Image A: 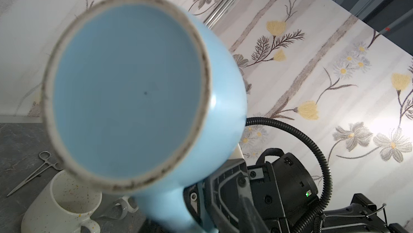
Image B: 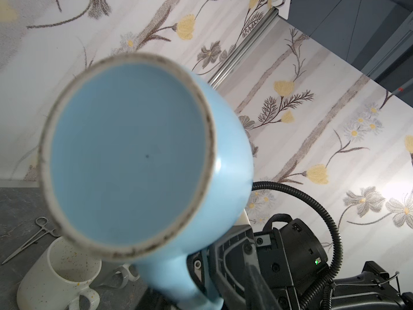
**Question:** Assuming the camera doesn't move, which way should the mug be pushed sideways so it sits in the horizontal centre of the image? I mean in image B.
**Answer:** right

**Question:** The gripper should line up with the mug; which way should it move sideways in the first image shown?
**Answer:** left

